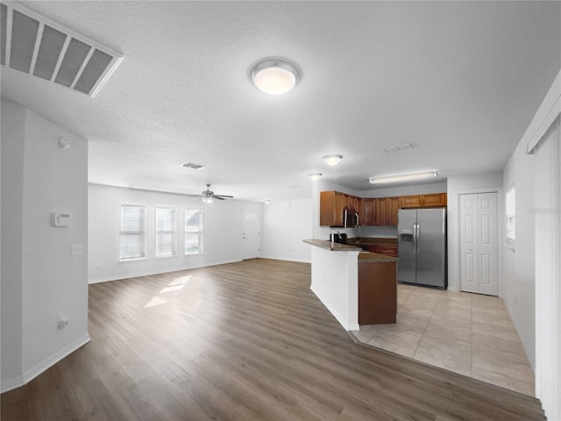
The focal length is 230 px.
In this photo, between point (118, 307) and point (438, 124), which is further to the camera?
point (118, 307)

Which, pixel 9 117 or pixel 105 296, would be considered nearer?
pixel 9 117

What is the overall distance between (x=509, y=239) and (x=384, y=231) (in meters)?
3.36

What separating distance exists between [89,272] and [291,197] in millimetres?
6562

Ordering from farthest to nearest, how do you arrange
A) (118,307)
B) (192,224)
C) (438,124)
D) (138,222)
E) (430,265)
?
(192,224), (138,222), (430,265), (118,307), (438,124)

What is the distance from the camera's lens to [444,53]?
1442 millimetres

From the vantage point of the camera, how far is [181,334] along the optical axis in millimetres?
3184

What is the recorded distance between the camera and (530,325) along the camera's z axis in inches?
97.2

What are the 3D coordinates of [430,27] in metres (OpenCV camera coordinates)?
(0.80, -0.97, 1.25)

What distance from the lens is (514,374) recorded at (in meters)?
2.28

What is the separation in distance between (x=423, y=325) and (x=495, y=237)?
2.94 m

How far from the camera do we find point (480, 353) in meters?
2.67

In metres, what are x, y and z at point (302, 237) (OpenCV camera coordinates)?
(0.91, 1.09, 9.54)

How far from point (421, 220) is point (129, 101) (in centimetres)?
602

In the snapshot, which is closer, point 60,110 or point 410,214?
point 60,110

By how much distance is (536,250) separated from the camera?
6.79 ft

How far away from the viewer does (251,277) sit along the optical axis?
22.2ft

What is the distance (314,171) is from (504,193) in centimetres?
367

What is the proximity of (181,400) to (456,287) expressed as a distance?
18.9 ft

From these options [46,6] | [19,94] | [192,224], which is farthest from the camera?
[192,224]

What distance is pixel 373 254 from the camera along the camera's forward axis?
3879 millimetres

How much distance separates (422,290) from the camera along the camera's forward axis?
5.26m

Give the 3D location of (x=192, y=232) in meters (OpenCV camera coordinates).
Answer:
(-3.15, 0.80, 8.36)
